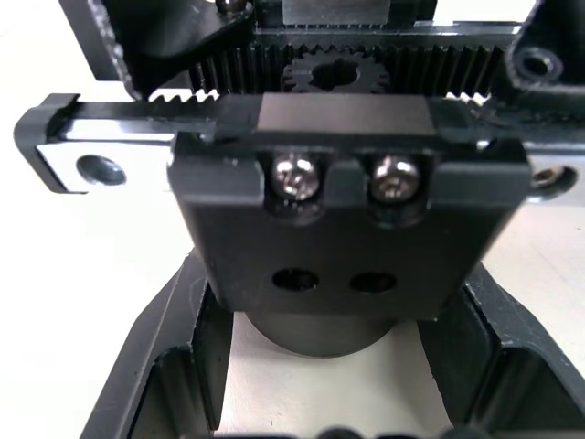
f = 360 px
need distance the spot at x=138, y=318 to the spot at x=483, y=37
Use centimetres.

8.0 centimetres.

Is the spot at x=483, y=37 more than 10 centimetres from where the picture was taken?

No.

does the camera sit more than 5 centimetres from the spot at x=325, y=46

Yes.

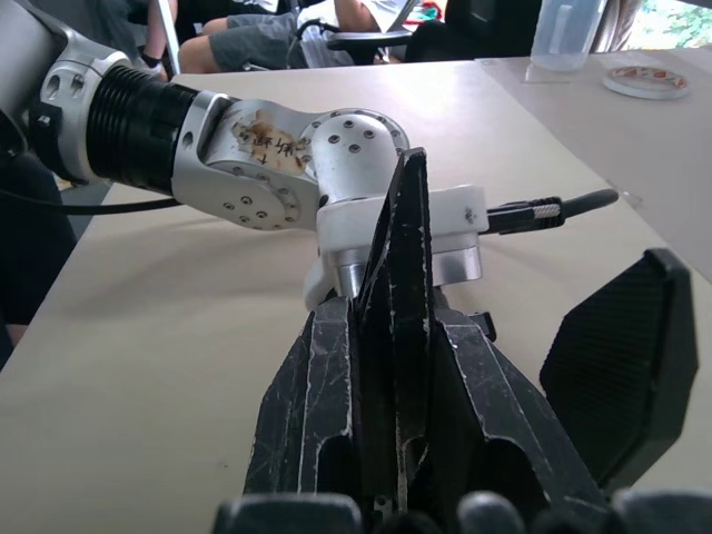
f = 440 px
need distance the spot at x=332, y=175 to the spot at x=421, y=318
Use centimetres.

13.6 centimetres.

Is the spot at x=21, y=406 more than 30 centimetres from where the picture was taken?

No.

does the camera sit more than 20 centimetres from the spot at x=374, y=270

No.

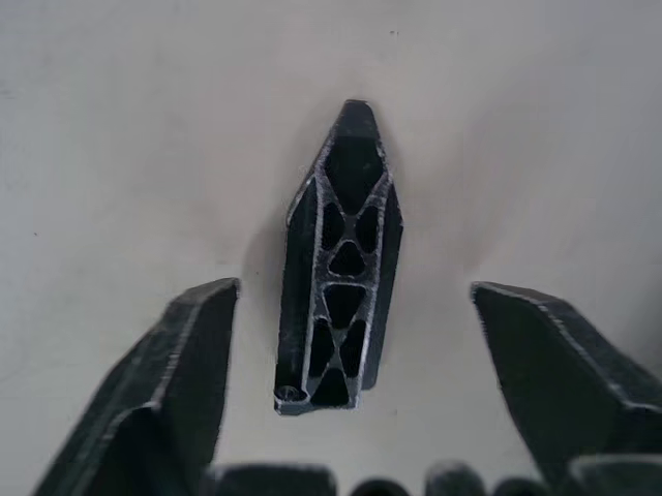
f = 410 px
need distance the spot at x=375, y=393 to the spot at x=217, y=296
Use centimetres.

5.2 centimetres.

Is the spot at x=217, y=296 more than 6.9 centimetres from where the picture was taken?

Yes.

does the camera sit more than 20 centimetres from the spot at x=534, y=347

No.

